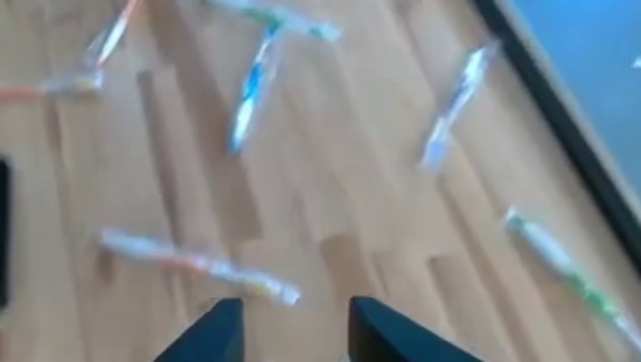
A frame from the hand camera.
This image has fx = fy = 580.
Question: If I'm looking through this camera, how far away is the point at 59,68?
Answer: It's 63cm away.

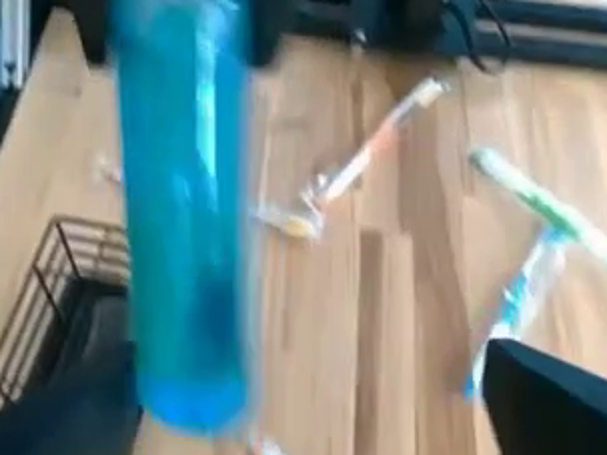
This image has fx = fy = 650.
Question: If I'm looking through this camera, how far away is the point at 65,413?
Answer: It's 7cm away.

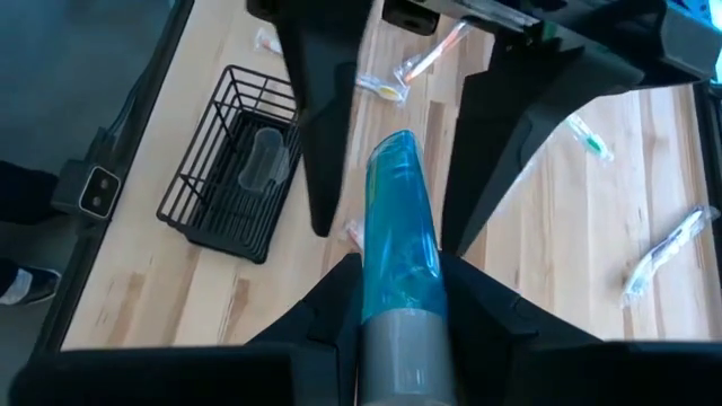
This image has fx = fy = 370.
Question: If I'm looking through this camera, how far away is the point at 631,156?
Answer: It's 50cm away.

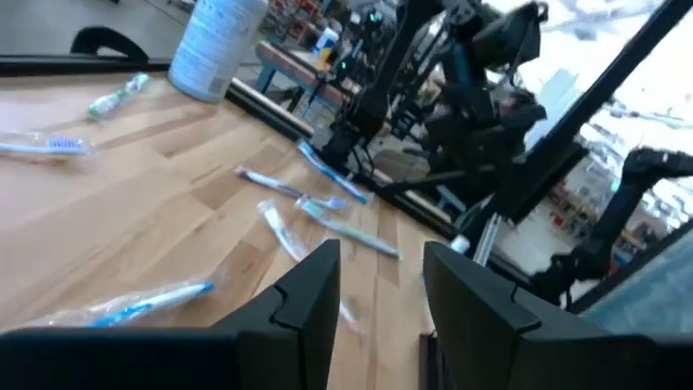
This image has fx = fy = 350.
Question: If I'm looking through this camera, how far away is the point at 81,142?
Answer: It's 38cm away.

